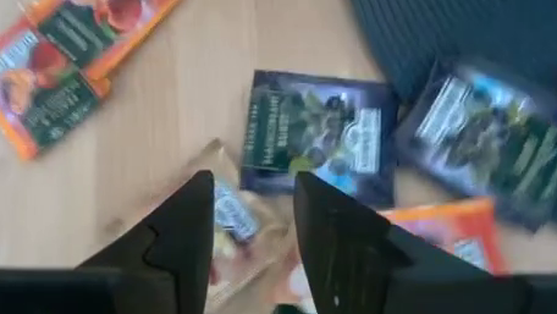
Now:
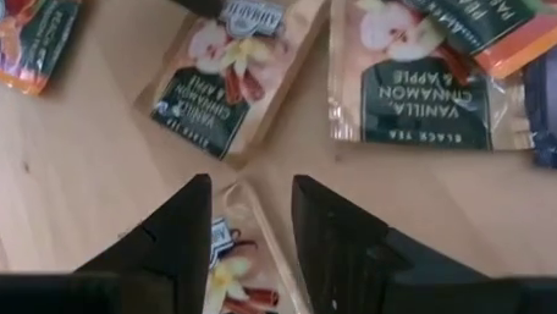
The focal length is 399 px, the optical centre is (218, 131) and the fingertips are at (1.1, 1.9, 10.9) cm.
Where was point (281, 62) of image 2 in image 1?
[239, 266]
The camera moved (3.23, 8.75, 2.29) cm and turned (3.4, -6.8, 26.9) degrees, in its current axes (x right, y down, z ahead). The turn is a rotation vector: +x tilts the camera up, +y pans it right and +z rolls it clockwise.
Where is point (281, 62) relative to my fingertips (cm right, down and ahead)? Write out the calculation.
Same point in image 1: (239, 266)
Lens distortion: small
Corrected for the turn = (239, 266) rotated by (-3.4, 6.8, -26.9) degrees = (354, 259)
Disparity in y = 259 - 62 = 197 px
Pixels from centre = 259 - 131 = 128 px
Depth = (focal length * move down - pixels from centre * move ahead) / disparity = (399 * 8.75 - 128 * 2.29) / 197 = (3491.25 - 293.12) / 197 = 3198.13 / 197 = 16.2 cm
Right of the camera = (x - centre x) * depth / focal length = (281 - 218) * 16.2 / 399 = 2.6 cm
Down from the camera = (y - centre y) * depth / focal length = (62 - 131) * 16.2 / 399 = -2.8 cm
From the fingertips = (right, down, depth) - fingertips = (2.6, -2.8, 16.2) - (1.1, 1.9, 10.9) = (1.5, -4.7, 5.3) cm
Between the fingers? no
